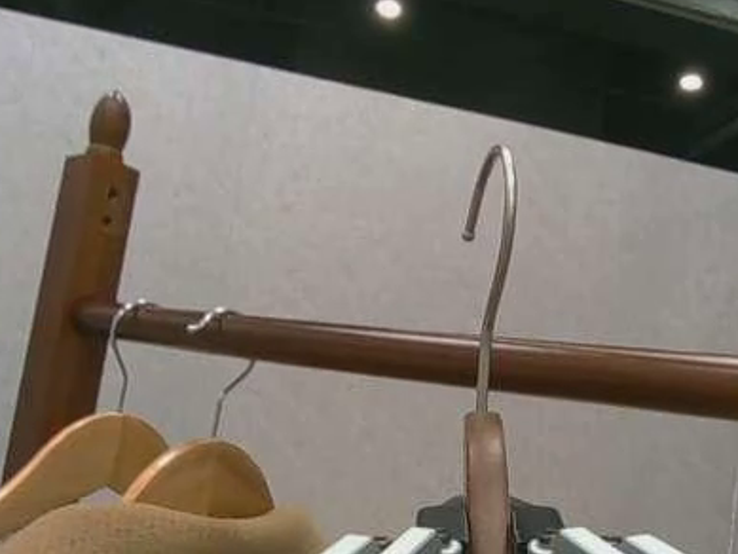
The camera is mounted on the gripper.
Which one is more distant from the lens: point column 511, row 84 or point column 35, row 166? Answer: Farther: point column 511, row 84
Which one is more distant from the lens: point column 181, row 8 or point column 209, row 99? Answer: Farther: point column 181, row 8
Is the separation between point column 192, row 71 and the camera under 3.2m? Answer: yes
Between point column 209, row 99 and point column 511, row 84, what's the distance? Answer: Roughly 1.97m.
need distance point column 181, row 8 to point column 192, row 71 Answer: It's about 2.23m.
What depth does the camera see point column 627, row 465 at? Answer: About 1.93m.
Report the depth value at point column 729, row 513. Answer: Point column 729, row 513 sits about 1.93m away.
